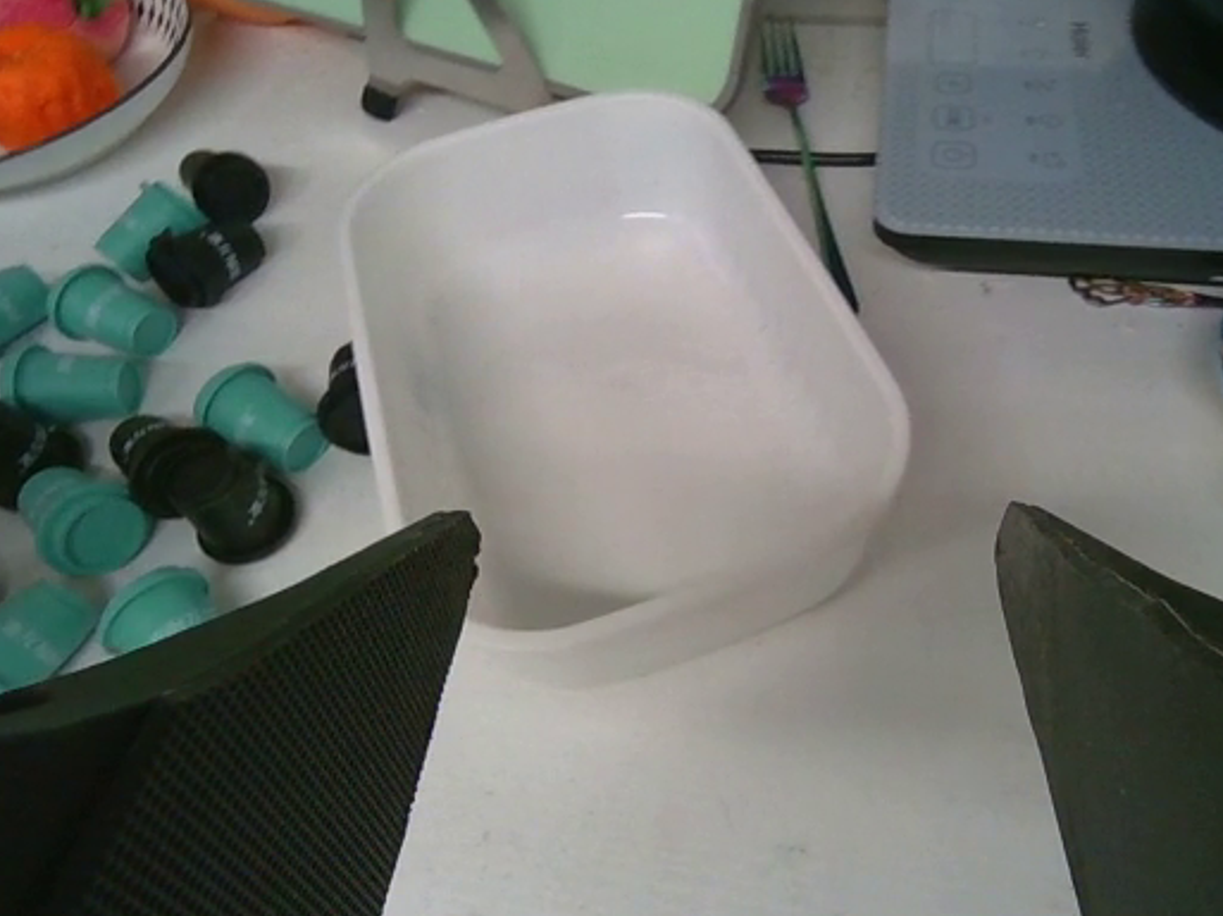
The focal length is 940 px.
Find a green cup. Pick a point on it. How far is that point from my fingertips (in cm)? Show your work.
Where the fingertips would meet: pixel (700, 536), depth ≈ 14.9 cm
Green cup: pixel (91, 304), depth ≈ 39.8 cm
Forward = object depth − fingertip depth = 39.8 − 14.9 = 24.9 cm
Right of the fingertips ≈ -27.1 cm
Down from the fingertips ≈ -6.9 cm
Total distance = √(forward² + right² + down²) = √(24.9² + (-27.1)² + (-6.9)²) = 37.4 cm
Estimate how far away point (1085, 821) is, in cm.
11.3
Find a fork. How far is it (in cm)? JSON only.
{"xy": [785, 84], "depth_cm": 50.0}
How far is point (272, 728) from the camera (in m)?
0.087
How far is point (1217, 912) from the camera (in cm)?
8.2
